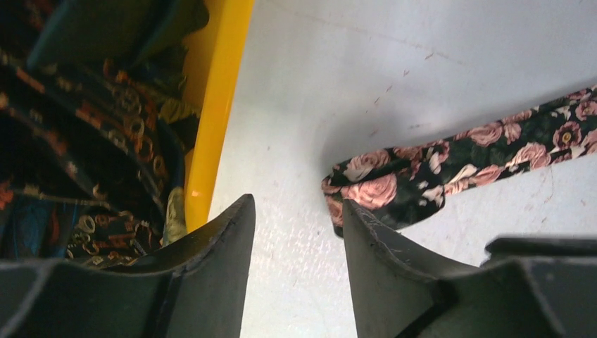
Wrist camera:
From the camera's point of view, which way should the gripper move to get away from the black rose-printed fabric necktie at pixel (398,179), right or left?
left
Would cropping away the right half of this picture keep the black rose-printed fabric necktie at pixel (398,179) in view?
no
